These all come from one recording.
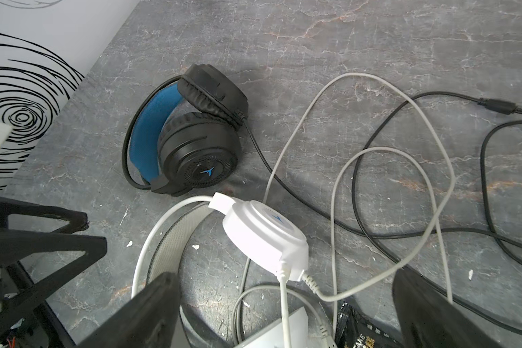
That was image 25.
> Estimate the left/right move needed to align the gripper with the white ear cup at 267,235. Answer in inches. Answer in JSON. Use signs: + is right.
{"right_in": -0.6}
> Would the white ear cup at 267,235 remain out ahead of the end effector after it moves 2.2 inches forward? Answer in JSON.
{"answer": true}
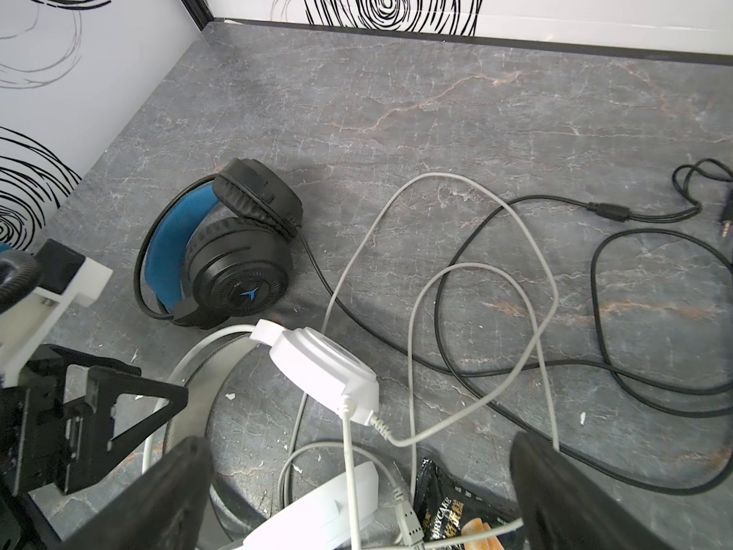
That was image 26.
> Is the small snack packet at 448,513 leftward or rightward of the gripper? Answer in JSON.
{"answer": "right"}
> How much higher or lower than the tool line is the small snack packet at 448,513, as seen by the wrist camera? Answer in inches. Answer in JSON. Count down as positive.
{"down_in": 6.8}
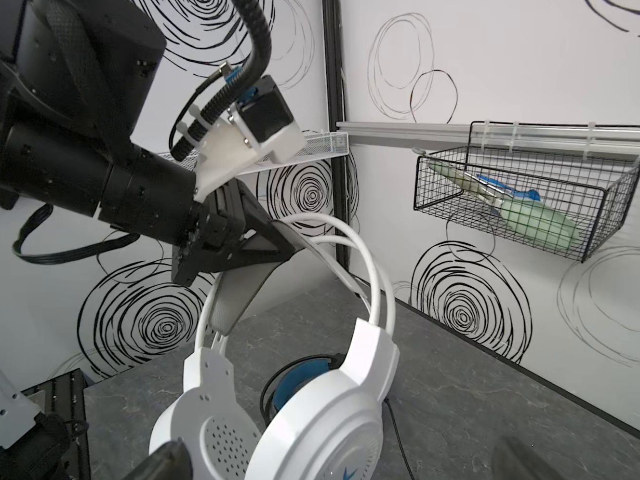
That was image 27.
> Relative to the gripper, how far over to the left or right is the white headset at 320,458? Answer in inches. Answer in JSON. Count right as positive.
{"right_in": -0.3}
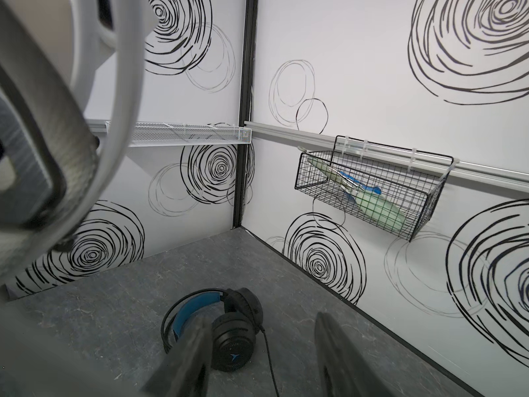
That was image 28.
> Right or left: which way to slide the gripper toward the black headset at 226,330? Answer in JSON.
{"answer": "left"}
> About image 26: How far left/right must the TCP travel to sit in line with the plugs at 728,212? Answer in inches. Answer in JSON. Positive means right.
{"right_in": 12.8}
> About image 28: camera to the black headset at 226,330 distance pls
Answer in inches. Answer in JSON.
{"answer_in": 16.6}
